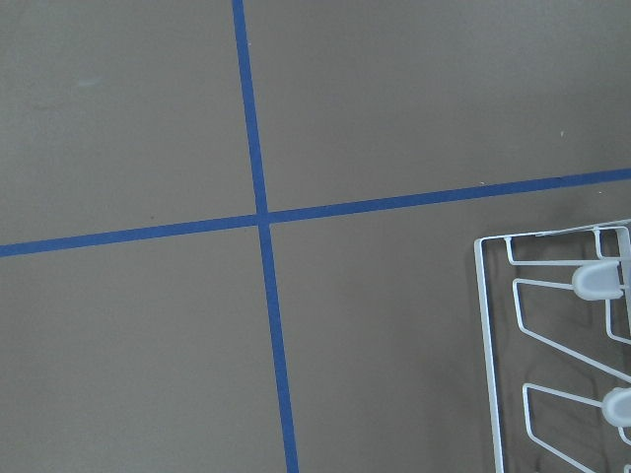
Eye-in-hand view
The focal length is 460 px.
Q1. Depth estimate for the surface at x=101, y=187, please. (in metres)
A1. 0.414

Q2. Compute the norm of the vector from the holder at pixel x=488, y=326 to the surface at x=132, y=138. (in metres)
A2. 0.359

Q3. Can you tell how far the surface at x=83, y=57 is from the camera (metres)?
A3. 0.423

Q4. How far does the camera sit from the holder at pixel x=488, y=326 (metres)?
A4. 0.395

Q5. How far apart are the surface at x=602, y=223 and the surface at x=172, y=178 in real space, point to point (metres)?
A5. 0.388

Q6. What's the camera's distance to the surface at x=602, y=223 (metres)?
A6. 0.406

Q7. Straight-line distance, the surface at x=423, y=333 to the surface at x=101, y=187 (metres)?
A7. 0.317

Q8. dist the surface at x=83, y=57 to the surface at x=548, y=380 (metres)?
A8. 0.512

